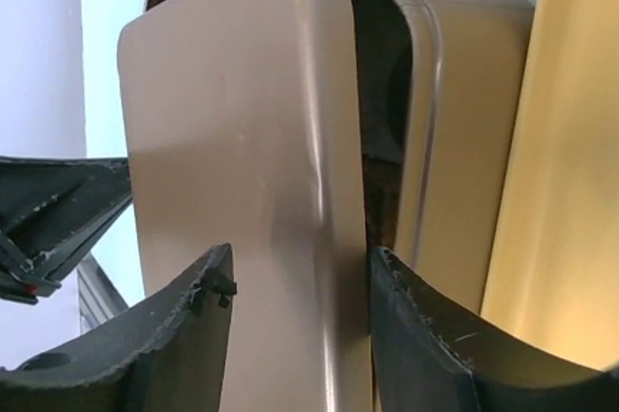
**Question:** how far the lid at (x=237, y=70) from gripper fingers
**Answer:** Approx. 0.054m.

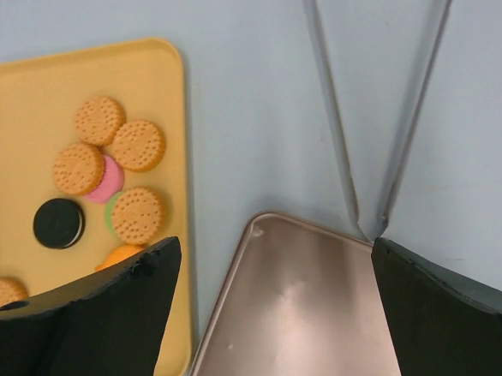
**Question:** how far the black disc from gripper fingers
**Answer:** Approx. 0.244m.

